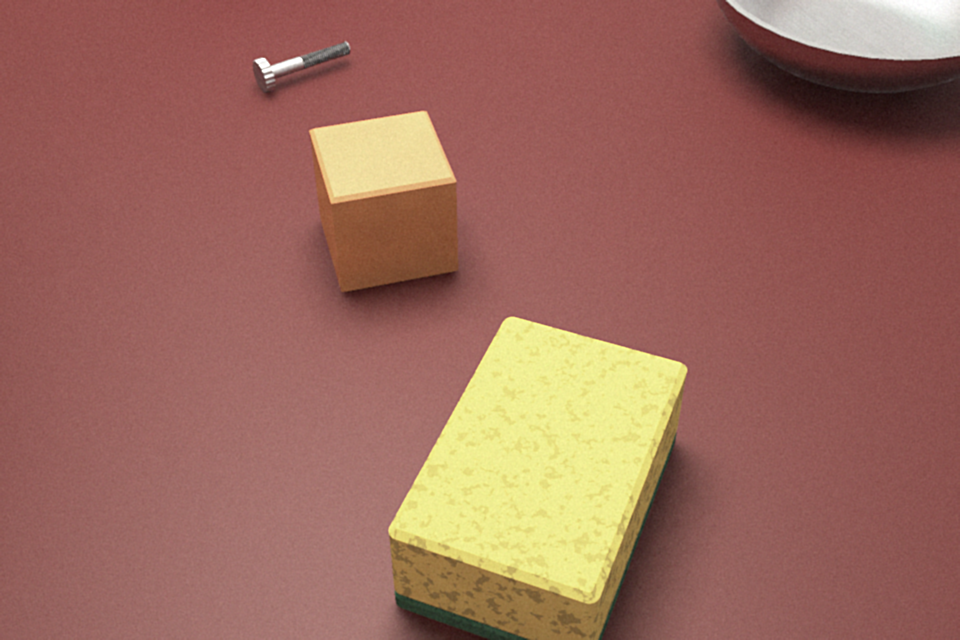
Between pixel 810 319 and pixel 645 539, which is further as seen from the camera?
pixel 810 319

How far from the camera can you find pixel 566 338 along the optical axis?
0.373 meters

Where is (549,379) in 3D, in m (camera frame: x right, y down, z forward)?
(0.020, 0.017, 0.361)

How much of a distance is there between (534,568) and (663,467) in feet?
0.255

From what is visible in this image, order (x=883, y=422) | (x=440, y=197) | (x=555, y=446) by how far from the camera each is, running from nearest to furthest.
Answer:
(x=555, y=446) → (x=883, y=422) → (x=440, y=197)

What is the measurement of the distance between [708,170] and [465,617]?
0.753 ft

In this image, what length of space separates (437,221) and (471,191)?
57mm

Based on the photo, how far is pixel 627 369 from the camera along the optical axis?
36.3 cm

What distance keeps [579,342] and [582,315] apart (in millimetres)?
61

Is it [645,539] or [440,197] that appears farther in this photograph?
[440,197]

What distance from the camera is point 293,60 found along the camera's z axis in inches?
20.94

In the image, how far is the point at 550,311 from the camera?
433mm

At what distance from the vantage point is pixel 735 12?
509 mm

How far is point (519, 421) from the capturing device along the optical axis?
349 millimetres

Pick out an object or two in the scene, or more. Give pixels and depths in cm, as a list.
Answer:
- sponge (538, 487): 33.2 cm

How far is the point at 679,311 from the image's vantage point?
1.420 feet

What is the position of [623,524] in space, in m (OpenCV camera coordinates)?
(0.038, 0.054, 0.324)

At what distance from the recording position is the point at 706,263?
1.480 feet
